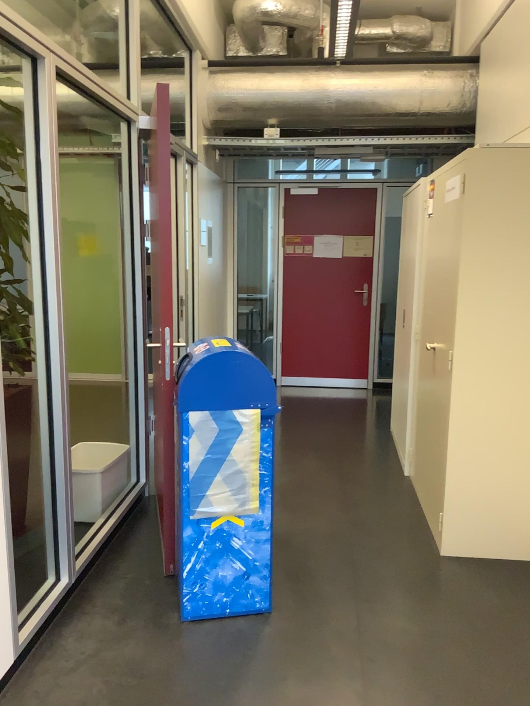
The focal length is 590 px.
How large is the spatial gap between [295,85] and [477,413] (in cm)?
315

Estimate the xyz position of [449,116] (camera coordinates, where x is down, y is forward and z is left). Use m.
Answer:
(-1.83, 4.68, -1.48)

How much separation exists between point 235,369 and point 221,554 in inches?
28.9

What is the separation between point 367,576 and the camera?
2621mm

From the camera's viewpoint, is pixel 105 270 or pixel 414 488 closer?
pixel 105 270

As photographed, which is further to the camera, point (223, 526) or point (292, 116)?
point (292, 116)

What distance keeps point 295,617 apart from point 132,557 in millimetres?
860

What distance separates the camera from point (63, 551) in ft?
7.89

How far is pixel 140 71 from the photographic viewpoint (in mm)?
3574

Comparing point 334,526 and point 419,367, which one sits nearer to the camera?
point 334,526

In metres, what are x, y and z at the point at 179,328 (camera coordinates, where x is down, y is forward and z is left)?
(-0.13, 4.62, 0.66)

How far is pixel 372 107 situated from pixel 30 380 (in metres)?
3.42

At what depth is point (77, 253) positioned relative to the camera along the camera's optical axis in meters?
3.08

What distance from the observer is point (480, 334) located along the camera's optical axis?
8.63 feet

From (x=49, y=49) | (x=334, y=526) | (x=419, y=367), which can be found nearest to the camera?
(x=49, y=49)

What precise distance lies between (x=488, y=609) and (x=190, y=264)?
3238 mm

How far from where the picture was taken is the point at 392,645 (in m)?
2.17

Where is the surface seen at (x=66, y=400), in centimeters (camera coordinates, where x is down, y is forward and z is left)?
(23, 250, 84)

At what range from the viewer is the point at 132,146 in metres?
3.12

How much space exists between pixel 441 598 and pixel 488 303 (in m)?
1.28

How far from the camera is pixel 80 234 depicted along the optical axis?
10.1 feet

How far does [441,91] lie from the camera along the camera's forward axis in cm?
454

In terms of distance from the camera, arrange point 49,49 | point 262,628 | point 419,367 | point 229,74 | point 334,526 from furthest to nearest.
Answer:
point 229,74
point 419,367
point 334,526
point 262,628
point 49,49
